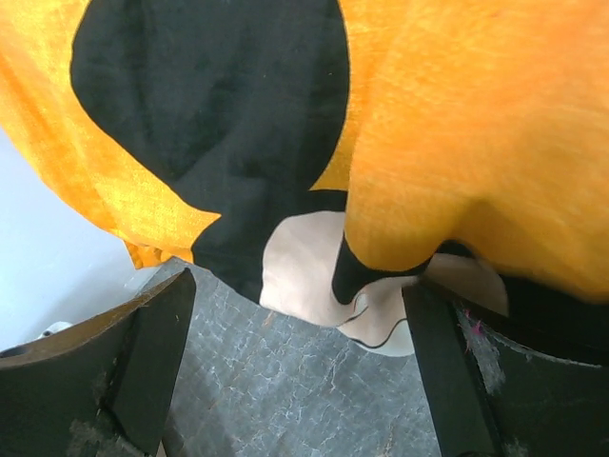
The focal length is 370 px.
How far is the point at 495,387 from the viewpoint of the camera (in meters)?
0.079

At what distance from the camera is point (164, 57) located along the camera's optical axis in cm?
16.5

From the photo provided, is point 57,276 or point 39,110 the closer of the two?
point 39,110

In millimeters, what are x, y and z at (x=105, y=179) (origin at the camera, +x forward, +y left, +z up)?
(234, 125, 32)

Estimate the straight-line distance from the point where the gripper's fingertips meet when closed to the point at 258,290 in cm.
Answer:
10.4

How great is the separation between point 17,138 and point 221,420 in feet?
1.043

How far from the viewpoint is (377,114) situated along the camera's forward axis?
0.287 feet

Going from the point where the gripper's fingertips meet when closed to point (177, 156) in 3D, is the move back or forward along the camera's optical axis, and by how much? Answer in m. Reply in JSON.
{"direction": "forward", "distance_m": 0.046}

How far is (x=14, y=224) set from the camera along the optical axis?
1.228 feet

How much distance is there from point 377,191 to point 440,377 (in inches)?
2.50

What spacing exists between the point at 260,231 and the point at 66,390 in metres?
0.129

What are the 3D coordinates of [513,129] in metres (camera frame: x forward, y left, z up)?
(0.067, -0.038, 0.018)

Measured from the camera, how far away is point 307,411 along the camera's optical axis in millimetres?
350

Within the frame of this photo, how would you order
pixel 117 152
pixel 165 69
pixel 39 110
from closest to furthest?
pixel 165 69 → pixel 117 152 → pixel 39 110

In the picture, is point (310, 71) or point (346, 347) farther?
point (346, 347)

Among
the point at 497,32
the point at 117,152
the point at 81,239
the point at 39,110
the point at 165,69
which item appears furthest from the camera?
the point at 81,239

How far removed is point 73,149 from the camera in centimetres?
25.4

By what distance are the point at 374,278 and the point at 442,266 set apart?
2.3 centimetres

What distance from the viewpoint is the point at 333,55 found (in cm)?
10.8

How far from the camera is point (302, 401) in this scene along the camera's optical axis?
355 millimetres

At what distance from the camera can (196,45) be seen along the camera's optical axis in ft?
0.515

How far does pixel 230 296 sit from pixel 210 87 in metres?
0.302

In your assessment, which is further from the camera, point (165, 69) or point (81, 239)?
point (81, 239)

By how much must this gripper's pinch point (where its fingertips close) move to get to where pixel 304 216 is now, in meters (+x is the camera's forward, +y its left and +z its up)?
(0.014, -0.002, 0.026)

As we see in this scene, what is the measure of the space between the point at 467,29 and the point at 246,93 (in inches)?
3.80

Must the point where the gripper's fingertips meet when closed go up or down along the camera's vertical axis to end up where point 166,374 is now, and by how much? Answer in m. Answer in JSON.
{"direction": "down", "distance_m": 0.026}

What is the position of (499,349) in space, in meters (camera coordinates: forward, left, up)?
(0.078, -0.042, -0.026)
